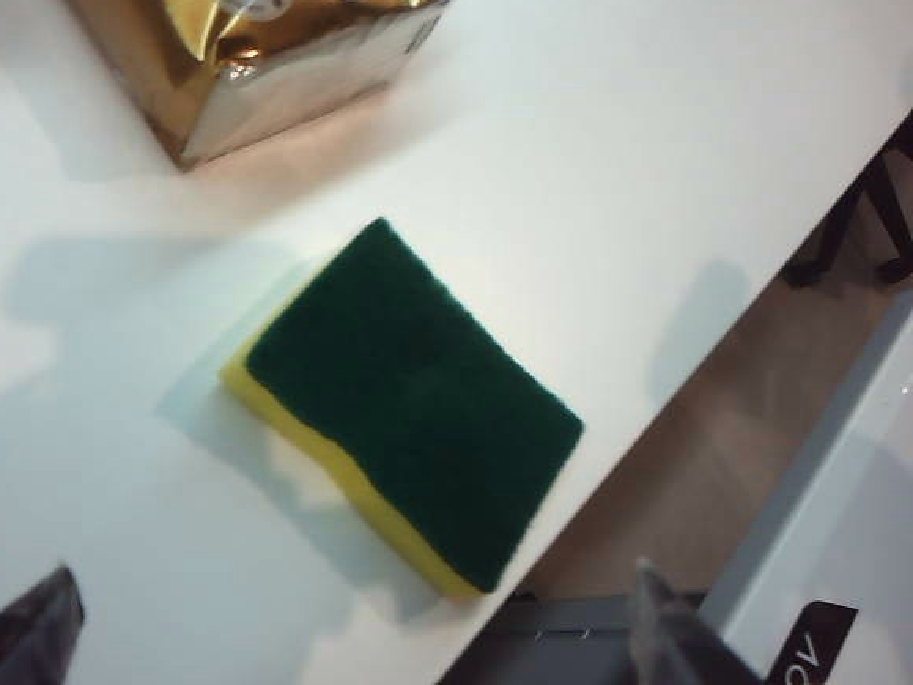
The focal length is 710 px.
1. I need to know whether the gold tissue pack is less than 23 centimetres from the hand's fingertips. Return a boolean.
true
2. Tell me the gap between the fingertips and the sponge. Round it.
approximately 12 centimetres
